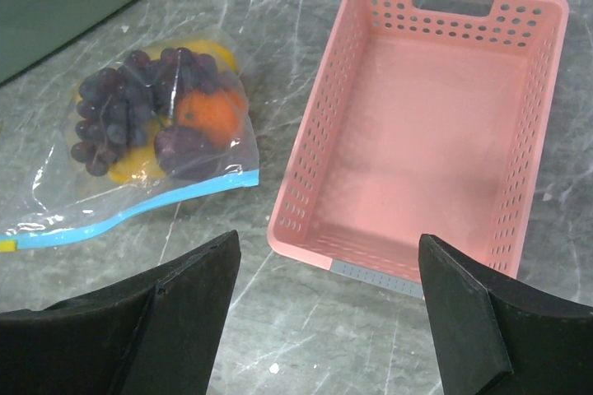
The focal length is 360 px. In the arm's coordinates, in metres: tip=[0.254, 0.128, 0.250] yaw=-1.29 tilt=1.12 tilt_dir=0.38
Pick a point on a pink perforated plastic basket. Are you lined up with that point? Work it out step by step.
Pink perforated plastic basket: at (415, 160)
Going straight down, the gripper lands at: (379, 265)
Error right in the image ≈ 0.040 m
Error up in the image ≈ 0.116 m
Image right, in the arm's axes = (cos(yaw), sin(yaw)) = (cos(-1.29), sin(-1.29)) = (0.277, -0.961)
Image up, in the arm's axes = (-sin(yaw), cos(yaw)) = (0.961, 0.277)
Move = error right × image right + error up × image up = 0.040 × (0.277, -0.961) + 0.116 × (0.961, 0.277) = (0.123, -0.006) m
New position = tip + move = (0.254, 0.128) + (0.123, -0.006) = (0.377, 0.122) m
Distance to move = √(0.123² + (-0.006)²) = 0.123 m
Lined up (within 0.02 m)? 0.123 ≥ 0.02, so no
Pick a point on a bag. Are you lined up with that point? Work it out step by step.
Bag: at (153, 148)
Going straight down, the gripper lands at: (379, 265)
Error right in the image ≈ -0.217 m
Error up in the image ≈ 0.114 m
Image right, in the arm's axes = (cos(yaw), sin(yaw)) = (cos(-1.29), sin(-1.29)) = (0.277, -0.961)
Image up, in the arm's axes = (-sin(yaw), cos(yaw)) = (0.961, 0.277)
Move = error right × image right + error up × image up = -0.217 × (0.277, -0.961) + 0.114 × (0.961, 0.277) = (0.049, 0.240) m
New position = tip + move = (0.254, 0.128) + (0.049, 0.240) = (0.303, 0.368) m
Distance to move = √(0.049² + 0.240²) = 0.245 m
Lined up (within 0.02 m)? 0.245 ≥ 0.02, so no
